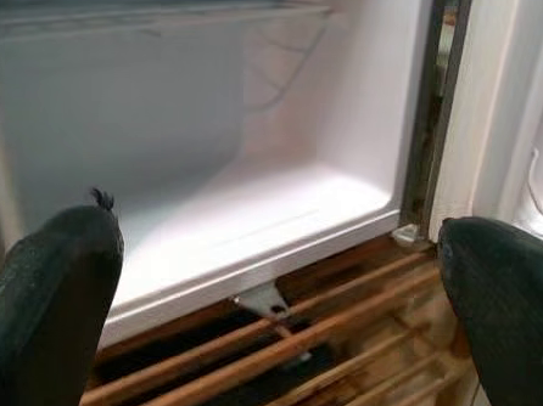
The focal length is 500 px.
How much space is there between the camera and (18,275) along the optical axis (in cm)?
6.6

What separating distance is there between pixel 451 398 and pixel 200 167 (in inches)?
18.46

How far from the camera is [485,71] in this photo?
0.368 m

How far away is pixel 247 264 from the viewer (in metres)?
0.412

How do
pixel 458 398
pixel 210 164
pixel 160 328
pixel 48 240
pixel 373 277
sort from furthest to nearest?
1. pixel 458 398
2. pixel 210 164
3. pixel 373 277
4. pixel 160 328
5. pixel 48 240

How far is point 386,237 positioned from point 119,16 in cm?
32.0

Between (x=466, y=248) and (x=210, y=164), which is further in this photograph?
(x=210, y=164)

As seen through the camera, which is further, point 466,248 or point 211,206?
point 211,206

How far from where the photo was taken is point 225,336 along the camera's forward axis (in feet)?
1.270

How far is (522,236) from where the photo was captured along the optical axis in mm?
84

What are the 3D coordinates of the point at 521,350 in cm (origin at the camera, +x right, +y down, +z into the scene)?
(3.7, 2.2, 7.6)

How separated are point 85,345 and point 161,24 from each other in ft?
1.192

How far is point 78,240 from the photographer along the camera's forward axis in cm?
7.7

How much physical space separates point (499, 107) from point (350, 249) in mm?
187

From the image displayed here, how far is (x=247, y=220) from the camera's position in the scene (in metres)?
0.468

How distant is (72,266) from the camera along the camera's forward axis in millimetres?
72

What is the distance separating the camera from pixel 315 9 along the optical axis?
1.543 ft

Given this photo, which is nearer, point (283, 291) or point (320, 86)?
point (283, 291)

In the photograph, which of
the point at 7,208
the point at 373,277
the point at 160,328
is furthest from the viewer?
the point at 373,277

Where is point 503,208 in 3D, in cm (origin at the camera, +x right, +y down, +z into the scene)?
(17.7, 0.4, 39.0)

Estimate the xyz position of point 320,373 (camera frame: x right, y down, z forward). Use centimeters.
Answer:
(5.6, 19.5, 58.1)

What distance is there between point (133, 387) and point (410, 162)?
0.305 m

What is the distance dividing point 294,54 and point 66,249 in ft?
1.628
